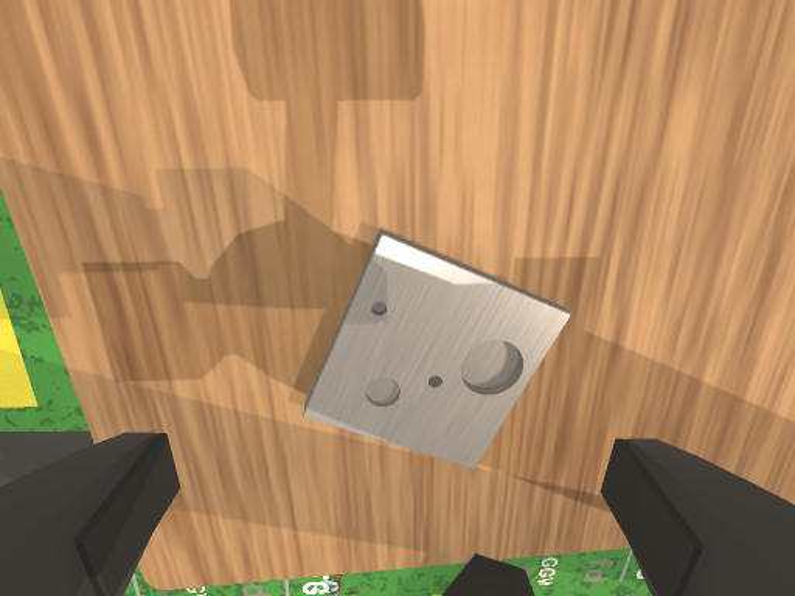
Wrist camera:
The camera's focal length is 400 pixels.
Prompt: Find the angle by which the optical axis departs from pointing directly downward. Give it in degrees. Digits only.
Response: 22

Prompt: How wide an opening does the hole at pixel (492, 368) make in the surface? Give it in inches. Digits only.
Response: 1.1

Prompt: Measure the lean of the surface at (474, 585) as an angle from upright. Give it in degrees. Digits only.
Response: 0

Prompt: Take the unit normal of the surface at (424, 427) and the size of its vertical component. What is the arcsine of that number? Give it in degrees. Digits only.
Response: 90

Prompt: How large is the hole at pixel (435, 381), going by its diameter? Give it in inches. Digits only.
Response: 0.2

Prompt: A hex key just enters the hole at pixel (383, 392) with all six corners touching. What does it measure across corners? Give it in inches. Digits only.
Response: 0.6

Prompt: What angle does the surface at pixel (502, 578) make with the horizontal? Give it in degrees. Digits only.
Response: 90

